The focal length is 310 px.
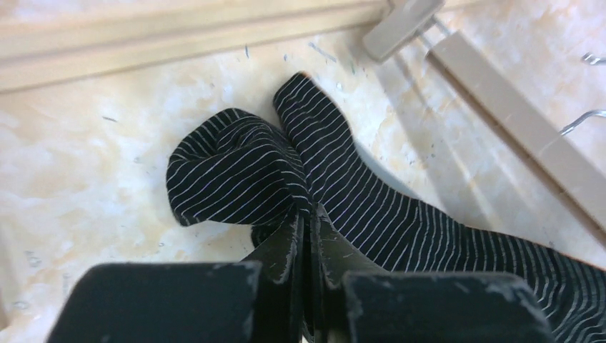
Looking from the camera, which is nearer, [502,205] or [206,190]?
[206,190]

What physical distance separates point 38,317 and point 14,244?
4.4 cm

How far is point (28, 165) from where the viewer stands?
17.9 centimetres

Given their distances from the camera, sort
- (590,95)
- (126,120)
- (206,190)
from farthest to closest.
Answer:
1. (590,95)
2. (126,120)
3. (206,190)

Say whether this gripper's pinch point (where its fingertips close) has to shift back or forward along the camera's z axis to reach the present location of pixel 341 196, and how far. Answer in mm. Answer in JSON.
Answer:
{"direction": "forward", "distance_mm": 58}

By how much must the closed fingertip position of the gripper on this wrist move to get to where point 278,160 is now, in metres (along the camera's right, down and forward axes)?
(-0.016, -0.025, 0.015)

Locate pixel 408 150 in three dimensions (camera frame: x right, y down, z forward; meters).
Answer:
(0.079, -0.017, 0.244)

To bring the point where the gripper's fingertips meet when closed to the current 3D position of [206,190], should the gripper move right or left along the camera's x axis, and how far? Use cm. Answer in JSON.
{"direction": "left", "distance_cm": 5.6}

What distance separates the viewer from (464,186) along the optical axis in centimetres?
25.4

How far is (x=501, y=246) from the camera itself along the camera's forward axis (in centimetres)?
22.5

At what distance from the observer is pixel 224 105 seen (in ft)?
0.693

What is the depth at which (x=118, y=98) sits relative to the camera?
0.195 metres

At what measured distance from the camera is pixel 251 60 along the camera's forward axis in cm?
21.9

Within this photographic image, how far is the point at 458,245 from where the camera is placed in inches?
8.87

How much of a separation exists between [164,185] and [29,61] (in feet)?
0.319

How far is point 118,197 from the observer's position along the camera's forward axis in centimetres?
19.0

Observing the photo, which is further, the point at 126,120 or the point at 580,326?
the point at 580,326

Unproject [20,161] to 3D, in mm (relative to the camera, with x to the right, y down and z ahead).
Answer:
(-168, -6, 178)

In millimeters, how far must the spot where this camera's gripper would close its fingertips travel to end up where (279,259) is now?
68

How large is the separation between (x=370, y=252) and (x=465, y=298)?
7.36 inches

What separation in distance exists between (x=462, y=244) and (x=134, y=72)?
0.257 meters

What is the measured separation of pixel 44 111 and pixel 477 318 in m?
0.239

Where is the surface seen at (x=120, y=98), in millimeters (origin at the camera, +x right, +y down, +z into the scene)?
(-120, -46, 195)

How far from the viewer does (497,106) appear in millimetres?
193

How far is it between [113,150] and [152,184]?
0.032 m

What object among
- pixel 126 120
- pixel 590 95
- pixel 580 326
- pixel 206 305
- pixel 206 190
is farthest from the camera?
pixel 590 95

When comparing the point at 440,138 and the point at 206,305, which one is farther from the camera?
the point at 440,138
